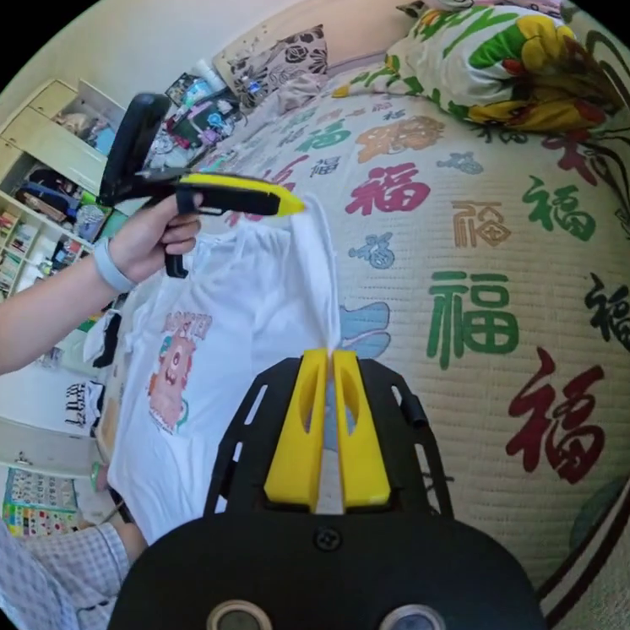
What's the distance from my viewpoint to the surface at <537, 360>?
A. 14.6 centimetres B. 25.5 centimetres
A
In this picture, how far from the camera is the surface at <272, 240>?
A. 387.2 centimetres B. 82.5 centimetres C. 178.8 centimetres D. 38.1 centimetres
D
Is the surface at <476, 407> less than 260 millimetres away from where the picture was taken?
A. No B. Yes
B
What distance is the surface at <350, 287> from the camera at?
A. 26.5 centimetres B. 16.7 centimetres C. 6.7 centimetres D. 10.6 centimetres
A
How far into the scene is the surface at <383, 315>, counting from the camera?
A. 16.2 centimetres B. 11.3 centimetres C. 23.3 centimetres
C
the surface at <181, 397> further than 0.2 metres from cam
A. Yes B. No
A
